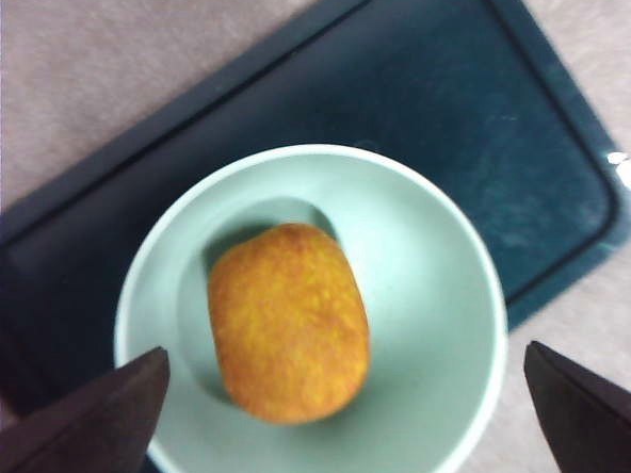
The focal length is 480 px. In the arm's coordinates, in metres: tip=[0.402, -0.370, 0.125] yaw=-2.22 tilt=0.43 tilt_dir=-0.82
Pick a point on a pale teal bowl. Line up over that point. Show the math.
Pale teal bowl: at (426, 230)
Where the gripper would land: (342, 335)
Error right in the picture: about 0.032 m
Error up in the picture: about 0.038 m
Picture right, in the arm's axes = (cos(yaw), sin(yaw)) = (cos(-2.22), sin(-2.22)) = (-0.605, -0.797)
Picture up, in the arm's axes = (-sin(yaw), cos(yaw)) = (0.797, -0.605)
Move = error right * picture right + error up * picture up = 0.032 * (-0.605, -0.797) + 0.038 * (0.797, -0.605) = (0.011, -0.048) m
Goal = tip + move = (0.402, -0.370) + (0.011, -0.048) = (0.413, -0.418) m
Length of the move = sqrt(0.011^2 + (-0.048)^2) = 0.049 m
Lined up already (within 0.02 m)? 0.049 >= 0.02, so no
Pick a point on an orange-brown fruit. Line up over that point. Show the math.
Orange-brown fruit: at (289, 321)
Where the gripper would land: (342, 335)
Error right in the picture: about -0.018 m
Error up in the picture: about 0.006 m
Picture right, in the arm's axes = (cos(yaw), sin(yaw)) = (cos(-2.22), sin(-2.22)) = (-0.605, -0.797)
Picture up, in the arm's axes = (-sin(yaw), cos(yaw)) = (0.797, -0.605)
Move = error right * picture right + error up * picture up = -0.018 * (-0.605, -0.797) + 0.006 * (0.797, -0.605) = (0.016, 0.011) m
Goal = tip + move = (0.402, -0.370) + (0.016, 0.011) = (0.418, -0.359) m
Length of the move = sqrt(0.016^2 + 0.011^2) = 0.019 m
Lined up already (within 0.02 m)? 0.019 < 0.02, so yes
